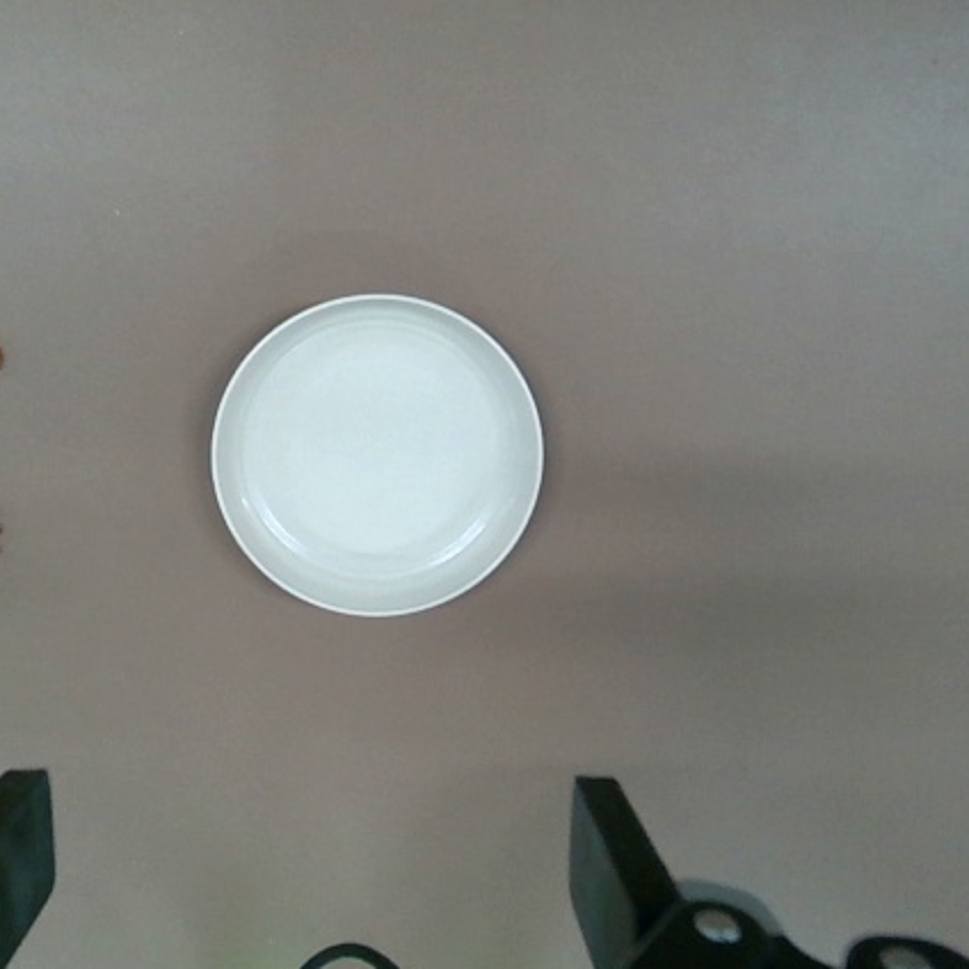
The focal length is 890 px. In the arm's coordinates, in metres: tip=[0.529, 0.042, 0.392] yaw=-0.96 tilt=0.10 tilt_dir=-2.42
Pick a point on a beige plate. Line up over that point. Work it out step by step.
Beige plate: pixel (380, 453)
Where the gripper would land: (346, 432)
Gap right in the picture: about 0.021 m
Gap up in the picture: about -0.014 m
Picture right, in the arm's axes = (cos(yaw), sin(yaw)) = (cos(-0.96), sin(-0.96)) = (0.574, -0.819)
Picture up, in the arm's axes = (-sin(yaw), cos(yaw)) = (0.819, 0.574)
Move = gap right * picture right + gap up * picture up = 0.021 * (0.574, -0.819) + (-0.014) * (0.819, 0.574) = (0.001, -0.025) m
Target = tip + move = (0.529, 0.042) + (0.001, -0.025) = (0.530, 0.017) m
Distance to move = sqrt(0.001^2 + (-0.025)^2) = 0.025 m
Lined up to begin with (within 0.02 m)? 0.025 >= 0.02, so no
